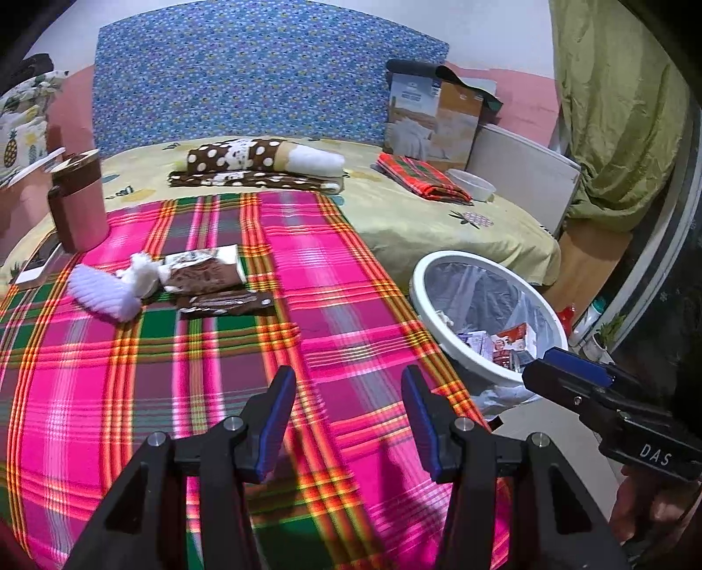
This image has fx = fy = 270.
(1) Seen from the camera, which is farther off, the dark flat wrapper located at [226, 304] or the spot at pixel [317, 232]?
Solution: the spot at pixel [317, 232]
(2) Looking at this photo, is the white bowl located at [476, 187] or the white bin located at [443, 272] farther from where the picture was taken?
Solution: the white bowl
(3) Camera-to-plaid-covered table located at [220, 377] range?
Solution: 0.180 meters
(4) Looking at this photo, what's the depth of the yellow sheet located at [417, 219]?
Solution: 0.661 meters
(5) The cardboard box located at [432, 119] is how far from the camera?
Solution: 0.944 meters
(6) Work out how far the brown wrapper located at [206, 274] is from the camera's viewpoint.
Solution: 0.221 meters
